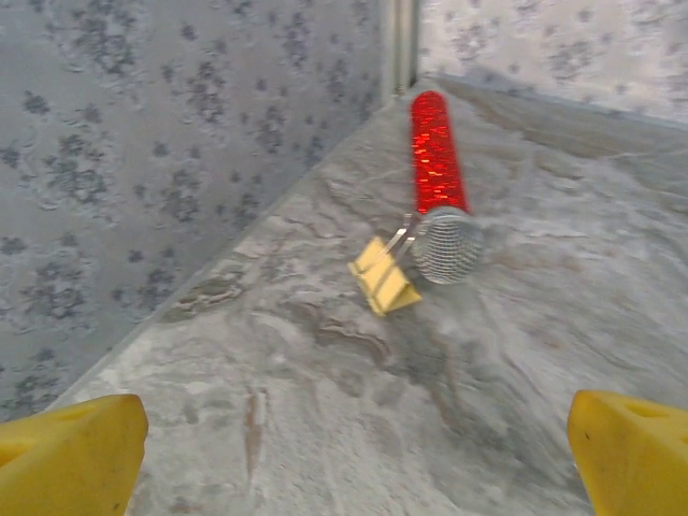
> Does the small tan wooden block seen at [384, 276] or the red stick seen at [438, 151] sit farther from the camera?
It would be the red stick.
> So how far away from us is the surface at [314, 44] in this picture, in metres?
0.431 m.
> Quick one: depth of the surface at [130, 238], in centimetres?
Maybe 33.3 cm.
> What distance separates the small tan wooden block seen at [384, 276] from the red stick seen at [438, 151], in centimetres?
I get 12.8 cm.
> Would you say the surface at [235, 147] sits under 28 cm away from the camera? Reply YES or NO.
NO.
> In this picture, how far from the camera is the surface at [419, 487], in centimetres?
21.6 cm, roughly.
